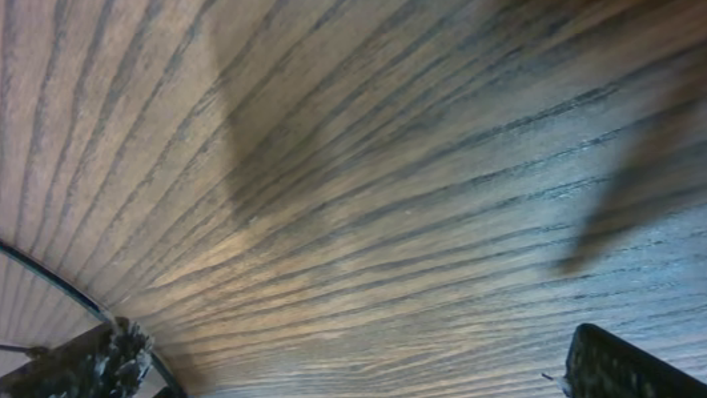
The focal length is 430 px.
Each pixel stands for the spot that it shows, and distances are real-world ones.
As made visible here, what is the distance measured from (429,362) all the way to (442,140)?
9.2 cm

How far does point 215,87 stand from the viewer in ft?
0.33

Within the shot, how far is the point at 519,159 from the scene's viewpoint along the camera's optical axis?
0.09 m

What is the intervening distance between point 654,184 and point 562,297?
4.0 cm

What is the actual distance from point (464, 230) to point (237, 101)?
62mm

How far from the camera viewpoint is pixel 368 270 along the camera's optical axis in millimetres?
127

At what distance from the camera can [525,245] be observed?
101mm

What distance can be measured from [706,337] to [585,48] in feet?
0.26

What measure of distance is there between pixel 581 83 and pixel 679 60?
14 millimetres

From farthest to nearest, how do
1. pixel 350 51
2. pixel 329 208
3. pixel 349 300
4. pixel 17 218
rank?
1. pixel 17 218
2. pixel 349 300
3. pixel 329 208
4. pixel 350 51

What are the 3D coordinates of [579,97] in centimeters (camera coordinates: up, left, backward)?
(1.8, -4.0, -7.4)

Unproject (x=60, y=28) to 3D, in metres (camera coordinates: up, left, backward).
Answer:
(0.042, 0.072, -0.105)

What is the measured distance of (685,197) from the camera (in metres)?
0.08

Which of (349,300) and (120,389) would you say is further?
(349,300)

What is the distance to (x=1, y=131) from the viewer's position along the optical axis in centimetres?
14.5

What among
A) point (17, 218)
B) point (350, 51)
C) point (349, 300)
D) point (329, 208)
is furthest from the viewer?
point (17, 218)

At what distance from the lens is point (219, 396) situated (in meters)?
0.25

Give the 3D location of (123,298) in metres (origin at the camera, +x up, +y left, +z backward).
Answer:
(-0.047, 0.108, -0.205)

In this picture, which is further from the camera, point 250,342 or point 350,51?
point 250,342

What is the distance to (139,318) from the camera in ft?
0.71

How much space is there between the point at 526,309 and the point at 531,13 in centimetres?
7.8

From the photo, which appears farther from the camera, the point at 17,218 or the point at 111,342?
the point at 17,218

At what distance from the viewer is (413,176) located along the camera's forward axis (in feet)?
0.32
